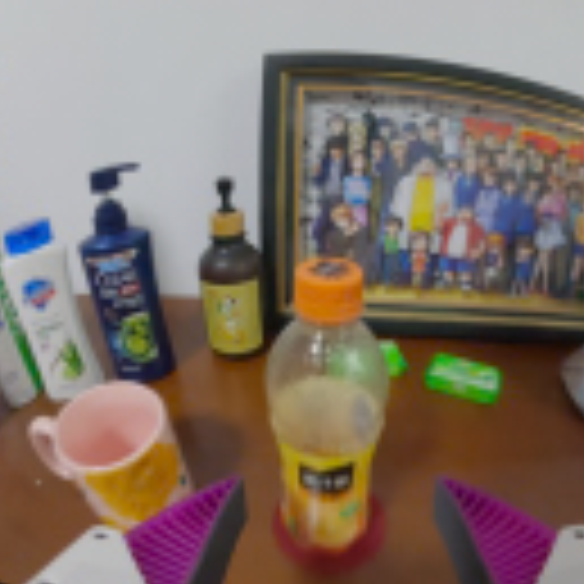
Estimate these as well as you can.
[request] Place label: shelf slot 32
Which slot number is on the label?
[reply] Slot 32
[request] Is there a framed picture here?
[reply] Yes, at the back.
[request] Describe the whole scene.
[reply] Several bottles, a mug and a framed group picture stand on a brown table against a plain pale wall. A drink bottle with an orange cap is near the middle, with small green items behind it. Purple and dark gripper jaws reach in from the bottom edge.
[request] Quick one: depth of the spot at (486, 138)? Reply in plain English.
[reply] Somewhere near 16.6 inches.
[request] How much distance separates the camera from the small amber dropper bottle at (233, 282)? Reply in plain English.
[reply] Its depth is about 16.5 inches.
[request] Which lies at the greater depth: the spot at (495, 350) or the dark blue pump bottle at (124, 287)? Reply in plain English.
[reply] I think the spot at (495, 350).
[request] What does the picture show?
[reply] A gripper faces a tabletop holding bottles, a mug and a framed picture.
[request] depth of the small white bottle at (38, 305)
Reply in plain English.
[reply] The small white bottle at (38, 305) sits about 14.0 inches away.
